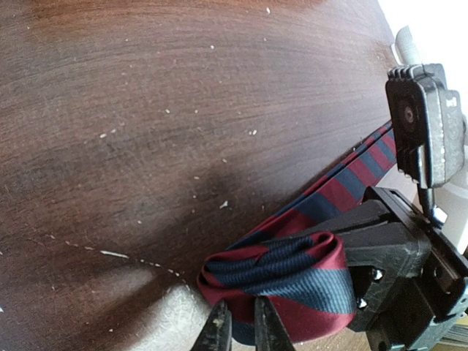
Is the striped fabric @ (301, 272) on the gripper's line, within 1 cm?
No.

